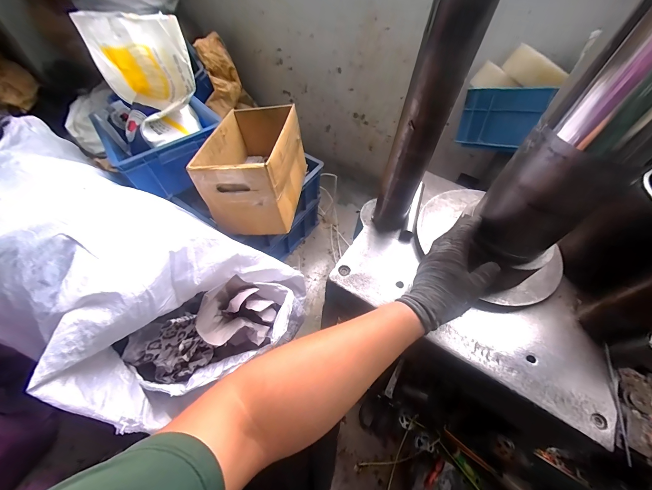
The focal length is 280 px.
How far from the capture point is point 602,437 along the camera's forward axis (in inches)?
14.91

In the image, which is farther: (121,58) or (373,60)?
(373,60)

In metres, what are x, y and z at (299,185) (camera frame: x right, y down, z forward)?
(-0.078, -0.173, 0.799)

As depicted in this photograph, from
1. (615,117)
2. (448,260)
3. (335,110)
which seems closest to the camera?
(615,117)

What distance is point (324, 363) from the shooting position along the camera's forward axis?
31.2 cm

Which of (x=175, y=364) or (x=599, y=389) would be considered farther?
(x=175, y=364)

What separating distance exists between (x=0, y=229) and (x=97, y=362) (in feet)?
1.089

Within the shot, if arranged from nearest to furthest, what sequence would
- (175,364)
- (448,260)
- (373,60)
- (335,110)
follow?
(448,260) < (175,364) < (373,60) < (335,110)

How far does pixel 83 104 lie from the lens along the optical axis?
114.0 centimetres

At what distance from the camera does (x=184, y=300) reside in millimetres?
554

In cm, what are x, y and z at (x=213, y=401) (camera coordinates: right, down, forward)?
(-11.2, 15.5, 27.6)

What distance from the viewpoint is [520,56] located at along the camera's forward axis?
25.21 inches

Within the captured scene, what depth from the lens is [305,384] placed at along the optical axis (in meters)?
0.298

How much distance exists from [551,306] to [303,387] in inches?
17.97

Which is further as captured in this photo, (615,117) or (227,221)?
(227,221)

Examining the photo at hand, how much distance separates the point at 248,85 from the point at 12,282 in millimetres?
1114

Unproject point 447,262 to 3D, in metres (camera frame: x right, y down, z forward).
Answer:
(0.169, 0.025, 0.387)

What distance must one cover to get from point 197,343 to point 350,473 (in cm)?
50.2

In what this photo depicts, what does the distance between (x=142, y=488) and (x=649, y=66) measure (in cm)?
52.5

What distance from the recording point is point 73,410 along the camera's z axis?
1.269 ft

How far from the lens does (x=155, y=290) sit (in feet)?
1.531

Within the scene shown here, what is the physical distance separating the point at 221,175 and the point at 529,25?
98.0 centimetres

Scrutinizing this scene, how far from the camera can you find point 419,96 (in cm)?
35.9
